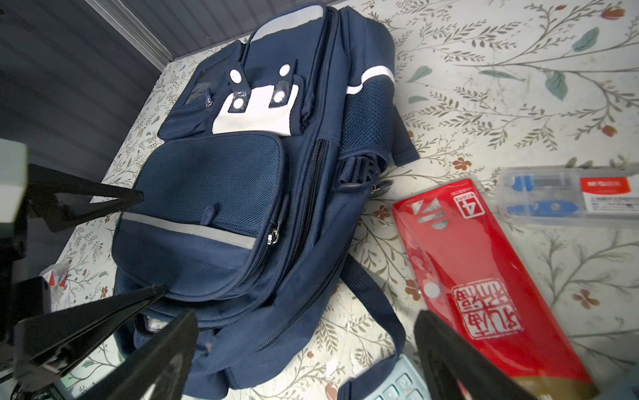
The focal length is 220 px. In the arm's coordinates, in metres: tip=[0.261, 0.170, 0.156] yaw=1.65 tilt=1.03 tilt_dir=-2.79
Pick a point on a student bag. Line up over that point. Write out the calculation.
Student bag: pixel (214, 180)
Where the gripper would land: (369, 323)
Offset right in the picture: about -0.127 m
Offset up in the picture: about 0.125 m
Picture right, in the arm's axes = (cos(yaw), sin(yaw)) = (cos(1.65), sin(1.65)) = (-0.079, 0.997)
Picture up, in the arm's axes = (-sin(yaw), cos(yaw)) = (-0.997, -0.079)
Move = offset right * picture right + offset up * picture up = -0.127 * (-0.079, 0.997) + 0.125 * (-0.997, -0.079) = (-0.115, -0.136) m
Goal = tip + move = (0.261, 0.170) + (-0.115, -0.136) = (0.146, 0.034) m
Distance to move = sqrt((-0.115)^2 + (-0.136)^2) = 0.178 m
Lined up to begin with (within 0.02 m)? 0.178 >= 0.02, so no
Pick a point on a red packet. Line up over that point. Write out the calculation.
Red packet: pixel (484, 277)
Where the gripper would land: (369, 323)
Offset right in the picture: about 0.099 m
Offset up in the picture: about 0.030 m
Picture right, in the arm's axes = (cos(yaw), sin(yaw)) = (cos(1.65), sin(1.65)) = (-0.079, 0.997)
Picture up, in the arm's axes = (-sin(yaw), cos(yaw)) = (-0.997, -0.079)
Move = offset right * picture right + offset up * picture up = 0.099 * (-0.079, 0.997) + 0.030 * (-0.997, -0.079) = (-0.038, 0.096) m
Goal = tip + move = (0.261, 0.170) + (-0.038, 0.096) = (0.223, 0.266) m
Distance to move = sqrt((-0.038)^2 + 0.096^2) = 0.103 m
Lined up to begin with (within 0.02 m)? 0.103 >= 0.02, so no
